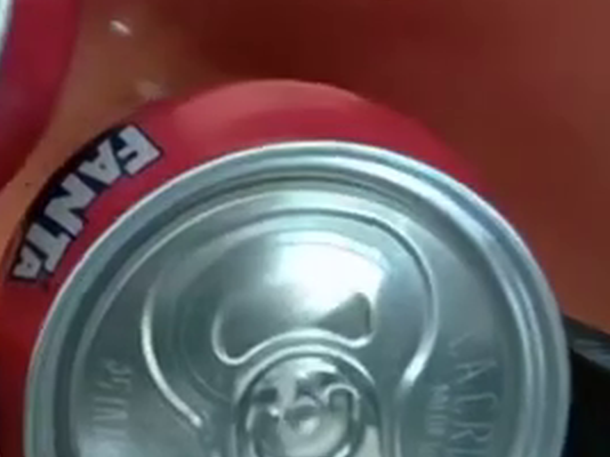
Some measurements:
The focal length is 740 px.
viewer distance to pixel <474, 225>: 7.8 cm
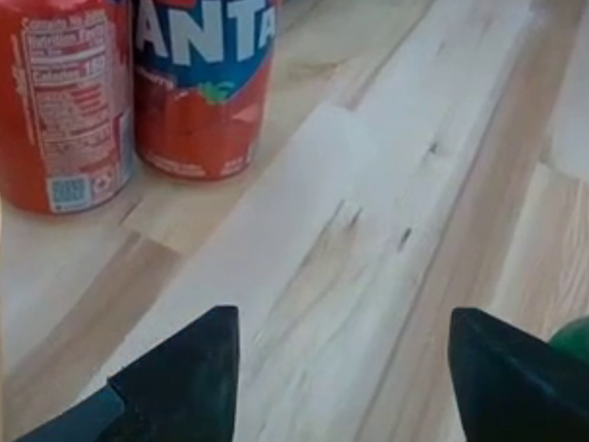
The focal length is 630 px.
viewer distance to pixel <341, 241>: 31.0 cm
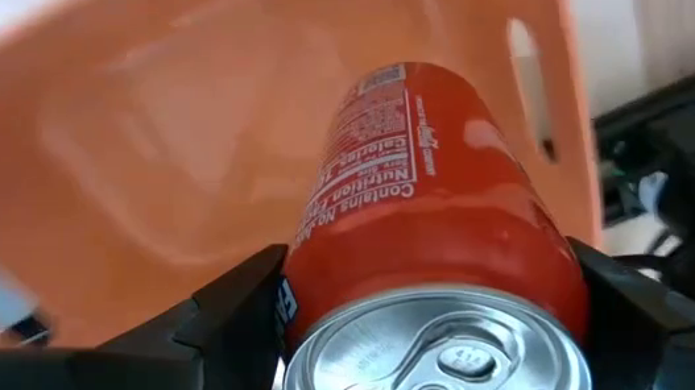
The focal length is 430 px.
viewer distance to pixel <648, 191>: 23.7 cm
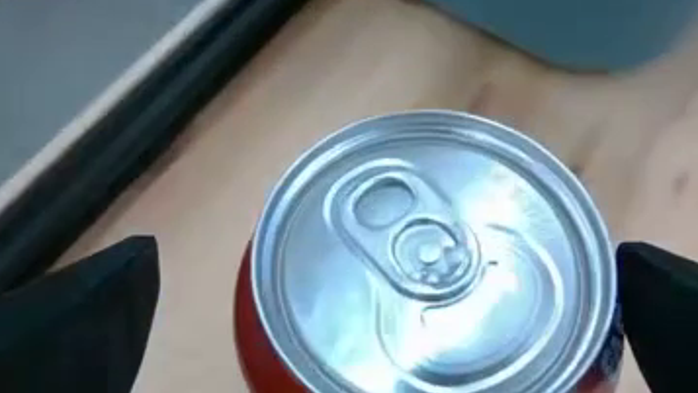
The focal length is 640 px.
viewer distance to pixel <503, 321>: 9.6 cm
